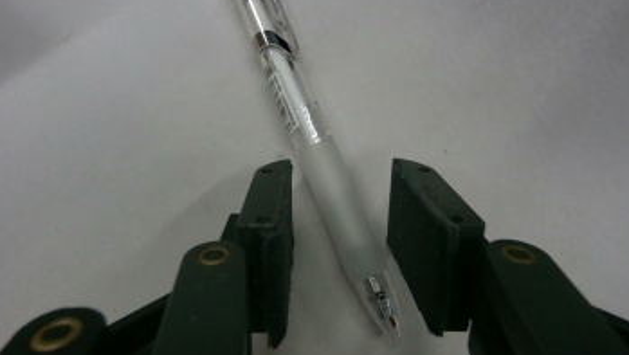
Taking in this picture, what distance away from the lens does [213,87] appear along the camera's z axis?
0.418 ft

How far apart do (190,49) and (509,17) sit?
0.122 m

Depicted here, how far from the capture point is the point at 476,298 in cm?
7.1

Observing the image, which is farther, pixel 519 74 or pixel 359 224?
pixel 519 74

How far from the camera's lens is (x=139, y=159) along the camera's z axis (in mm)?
116

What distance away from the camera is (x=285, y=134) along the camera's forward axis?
0.124 m

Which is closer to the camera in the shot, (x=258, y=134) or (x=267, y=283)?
(x=267, y=283)

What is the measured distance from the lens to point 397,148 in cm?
12.5

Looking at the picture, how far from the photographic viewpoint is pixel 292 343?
102 mm

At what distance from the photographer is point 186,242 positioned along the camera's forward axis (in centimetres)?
10.8

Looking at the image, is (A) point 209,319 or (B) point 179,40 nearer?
(A) point 209,319

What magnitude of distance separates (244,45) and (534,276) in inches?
4.41

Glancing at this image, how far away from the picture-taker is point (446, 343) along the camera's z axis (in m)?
0.105

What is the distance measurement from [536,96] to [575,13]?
4.9cm

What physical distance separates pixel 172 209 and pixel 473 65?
0.114 metres

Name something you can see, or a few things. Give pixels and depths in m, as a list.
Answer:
- pen [307, 125]: 0.115 m

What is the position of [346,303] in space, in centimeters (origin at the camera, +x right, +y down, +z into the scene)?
(0.9, 3.4, 10.7)

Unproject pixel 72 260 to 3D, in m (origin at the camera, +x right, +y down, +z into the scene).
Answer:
(-0.065, 0.022, 0.104)
